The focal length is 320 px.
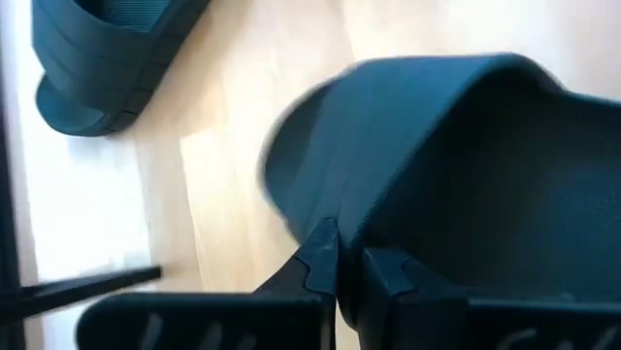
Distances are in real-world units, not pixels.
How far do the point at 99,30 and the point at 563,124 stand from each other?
258 mm

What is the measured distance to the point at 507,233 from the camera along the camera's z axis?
0.414 ft

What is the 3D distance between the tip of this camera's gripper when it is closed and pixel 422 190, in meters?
0.046

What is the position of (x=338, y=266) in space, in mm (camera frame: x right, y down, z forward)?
(6, 20, 73)

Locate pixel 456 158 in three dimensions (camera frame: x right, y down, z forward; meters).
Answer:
(0.062, -0.008, 0.134)

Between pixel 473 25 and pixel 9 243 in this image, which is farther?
pixel 9 243

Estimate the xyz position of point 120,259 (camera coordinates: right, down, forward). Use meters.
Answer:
(-0.163, 0.068, 0.263)

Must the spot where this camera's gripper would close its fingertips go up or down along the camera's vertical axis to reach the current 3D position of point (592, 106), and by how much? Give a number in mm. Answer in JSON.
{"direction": "up", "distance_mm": 48}

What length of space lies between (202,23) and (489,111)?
0.697ft

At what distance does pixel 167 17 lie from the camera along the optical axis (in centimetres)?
21.3

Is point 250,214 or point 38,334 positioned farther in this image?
point 38,334

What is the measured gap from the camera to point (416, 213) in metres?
0.133

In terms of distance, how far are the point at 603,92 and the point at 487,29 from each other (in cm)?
5.9

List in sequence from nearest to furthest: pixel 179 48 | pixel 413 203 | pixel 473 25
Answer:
pixel 413 203, pixel 473 25, pixel 179 48

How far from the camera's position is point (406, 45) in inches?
6.92

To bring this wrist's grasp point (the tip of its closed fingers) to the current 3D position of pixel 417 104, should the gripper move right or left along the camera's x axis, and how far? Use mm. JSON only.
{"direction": "right", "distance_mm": 21}

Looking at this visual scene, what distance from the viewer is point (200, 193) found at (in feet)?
0.759

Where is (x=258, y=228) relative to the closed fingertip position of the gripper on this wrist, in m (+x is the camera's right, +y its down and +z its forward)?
(-0.047, 0.014, 0.100)

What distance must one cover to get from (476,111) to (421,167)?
0.033m

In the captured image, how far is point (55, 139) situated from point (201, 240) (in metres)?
0.211

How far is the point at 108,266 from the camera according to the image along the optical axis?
0.885 ft

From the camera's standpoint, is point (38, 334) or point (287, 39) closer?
point (287, 39)

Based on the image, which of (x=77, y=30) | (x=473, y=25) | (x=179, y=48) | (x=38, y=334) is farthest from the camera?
(x=38, y=334)

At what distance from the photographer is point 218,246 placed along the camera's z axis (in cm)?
22.2

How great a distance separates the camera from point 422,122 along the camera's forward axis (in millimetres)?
87

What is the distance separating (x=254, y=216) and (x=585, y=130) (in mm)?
177

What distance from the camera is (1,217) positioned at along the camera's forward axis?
32.6 cm
